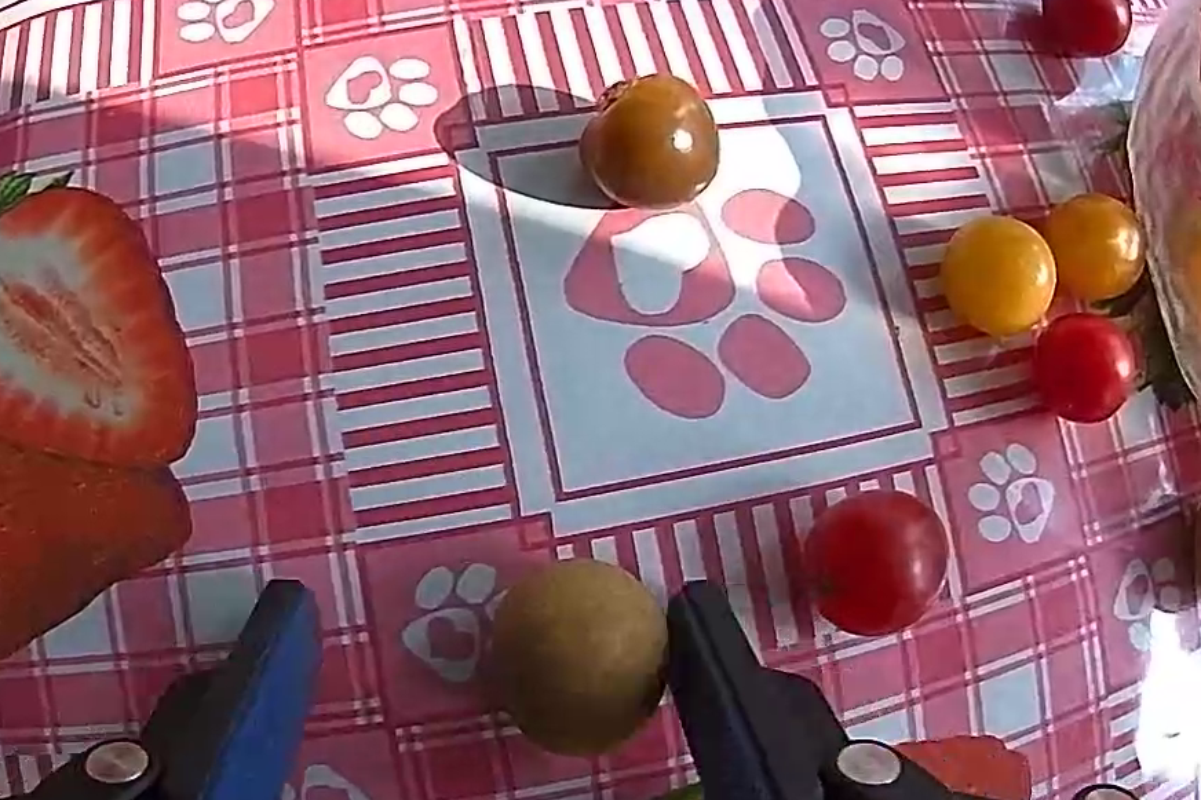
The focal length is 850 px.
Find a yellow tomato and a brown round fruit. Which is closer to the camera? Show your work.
Yellow tomato: at (997, 269), depth ≈ 12.5 cm
Brown round fruit: at (576, 635), depth ≈ 10.5 cm
Depths: 10.5 < 12.5
Answer: brown round fruit
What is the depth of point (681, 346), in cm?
13.9
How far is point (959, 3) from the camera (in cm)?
15.9
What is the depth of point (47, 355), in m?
0.138
